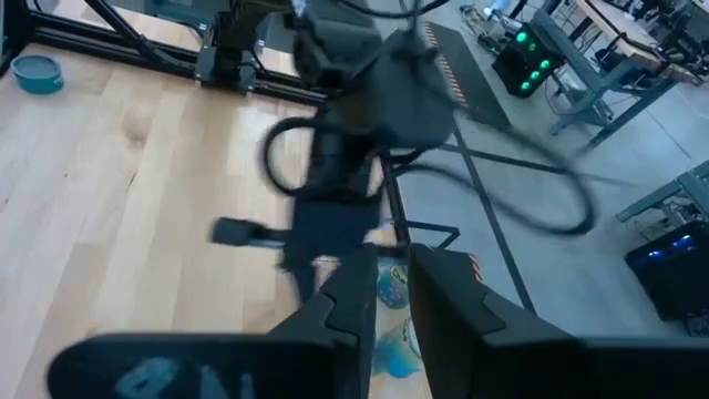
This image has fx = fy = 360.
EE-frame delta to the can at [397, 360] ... right 4.7 cm, down 32.2 cm, forward 28.1 cm
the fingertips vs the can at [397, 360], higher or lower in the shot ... higher
